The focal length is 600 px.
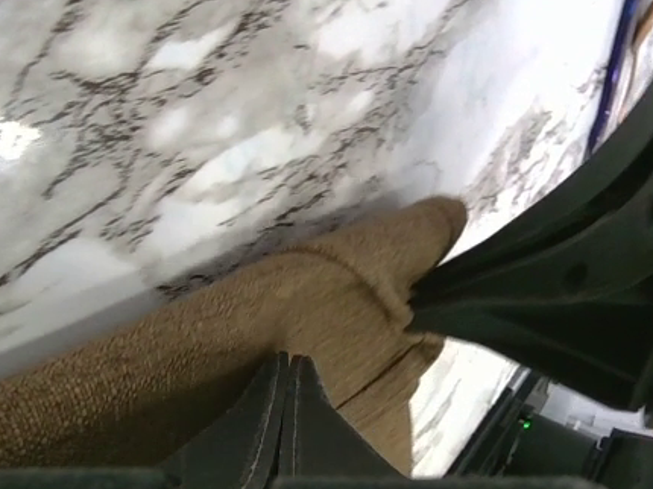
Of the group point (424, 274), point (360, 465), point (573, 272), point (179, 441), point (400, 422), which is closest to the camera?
point (360, 465)

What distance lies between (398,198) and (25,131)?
0.130 meters

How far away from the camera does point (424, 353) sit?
0.233 m

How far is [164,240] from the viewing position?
0.121 meters

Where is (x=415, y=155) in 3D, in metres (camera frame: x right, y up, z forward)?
(0.029, 0.029, 0.201)

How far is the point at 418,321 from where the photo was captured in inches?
8.00

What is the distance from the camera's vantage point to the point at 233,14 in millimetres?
120

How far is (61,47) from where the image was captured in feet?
0.306

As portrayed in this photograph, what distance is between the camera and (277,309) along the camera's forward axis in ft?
0.465

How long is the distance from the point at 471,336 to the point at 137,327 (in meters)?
0.120

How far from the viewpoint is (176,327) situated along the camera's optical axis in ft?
0.392

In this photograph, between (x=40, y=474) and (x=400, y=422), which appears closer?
(x=40, y=474)

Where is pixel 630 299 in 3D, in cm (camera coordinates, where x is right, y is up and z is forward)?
(7.0, -1.3, 13.6)

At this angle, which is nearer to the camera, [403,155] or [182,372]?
[182,372]

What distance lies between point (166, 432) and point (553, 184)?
299 mm

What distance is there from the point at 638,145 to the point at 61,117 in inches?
4.82

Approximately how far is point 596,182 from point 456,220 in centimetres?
5.5

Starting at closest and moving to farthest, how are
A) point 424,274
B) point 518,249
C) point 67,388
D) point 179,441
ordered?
point 67,388
point 179,441
point 518,249
point 424,274

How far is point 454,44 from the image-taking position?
201 millimetres

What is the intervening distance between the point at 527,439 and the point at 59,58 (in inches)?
17.65

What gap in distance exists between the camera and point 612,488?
0.400 metres

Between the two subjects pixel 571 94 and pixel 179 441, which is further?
pixel 571 94

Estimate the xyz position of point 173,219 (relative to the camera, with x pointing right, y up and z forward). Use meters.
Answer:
(-0.031, 0.005, 0.122)
